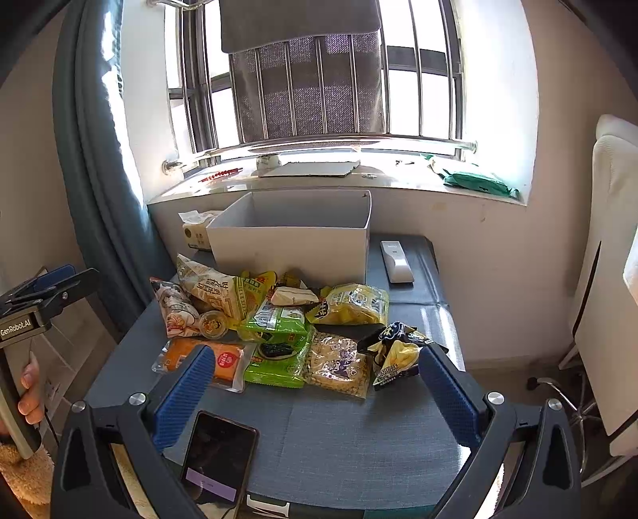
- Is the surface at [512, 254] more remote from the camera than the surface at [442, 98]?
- No.
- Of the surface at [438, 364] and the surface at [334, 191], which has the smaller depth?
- Going with the surface at [438, 364].
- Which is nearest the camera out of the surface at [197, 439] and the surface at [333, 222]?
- The surface at [197, 439], by the look of it.
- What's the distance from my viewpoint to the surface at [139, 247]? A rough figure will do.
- Close to 645 mm.
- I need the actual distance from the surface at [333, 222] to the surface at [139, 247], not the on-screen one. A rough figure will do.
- About 616 mm apart.
